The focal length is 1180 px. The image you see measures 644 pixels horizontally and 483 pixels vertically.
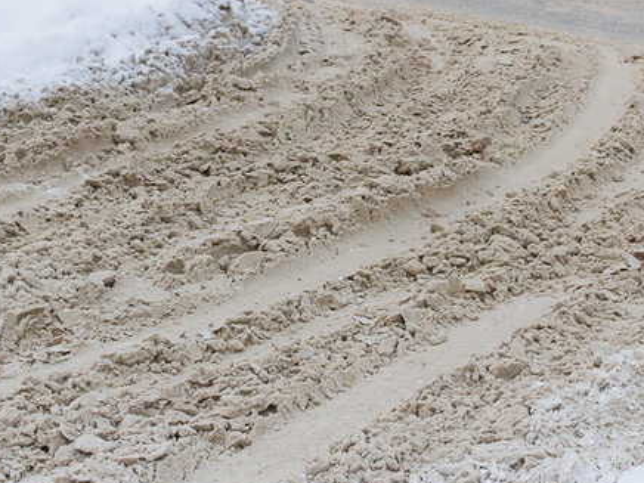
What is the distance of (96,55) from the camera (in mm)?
5882

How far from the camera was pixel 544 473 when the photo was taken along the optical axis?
132 inches

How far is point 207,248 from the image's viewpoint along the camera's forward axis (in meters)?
4.64

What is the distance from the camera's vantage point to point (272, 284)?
4.50 metres

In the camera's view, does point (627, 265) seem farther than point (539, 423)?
Yes

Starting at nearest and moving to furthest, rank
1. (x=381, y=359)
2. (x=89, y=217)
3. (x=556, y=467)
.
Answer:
(x=556, y=467) < (x=381, y=359) < (x=89, y=217)

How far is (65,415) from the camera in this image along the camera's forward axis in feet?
12.1

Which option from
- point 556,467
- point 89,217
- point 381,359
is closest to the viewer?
point 556,467

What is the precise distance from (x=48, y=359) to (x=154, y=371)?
1.23 ft

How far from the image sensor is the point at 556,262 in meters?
4.71

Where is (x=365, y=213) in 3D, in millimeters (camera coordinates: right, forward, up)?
(183, 4982, 118)

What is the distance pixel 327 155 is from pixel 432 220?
718 millimetres

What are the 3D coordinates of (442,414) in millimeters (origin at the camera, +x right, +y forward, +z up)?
(377, 3742, -541)

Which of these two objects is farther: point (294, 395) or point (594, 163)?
point (594, 163)

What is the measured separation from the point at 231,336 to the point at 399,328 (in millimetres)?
597

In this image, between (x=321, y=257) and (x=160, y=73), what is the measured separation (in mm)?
1708

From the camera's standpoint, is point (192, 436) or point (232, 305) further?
point (232, 305)

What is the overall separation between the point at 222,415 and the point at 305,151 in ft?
6.68

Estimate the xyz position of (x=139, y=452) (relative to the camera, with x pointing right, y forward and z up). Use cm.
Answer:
(-55, 355, -63)

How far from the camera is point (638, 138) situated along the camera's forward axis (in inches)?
228

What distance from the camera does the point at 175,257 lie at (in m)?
4.58

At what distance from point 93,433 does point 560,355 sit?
1578 millimetres

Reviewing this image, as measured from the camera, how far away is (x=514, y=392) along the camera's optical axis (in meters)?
3.85
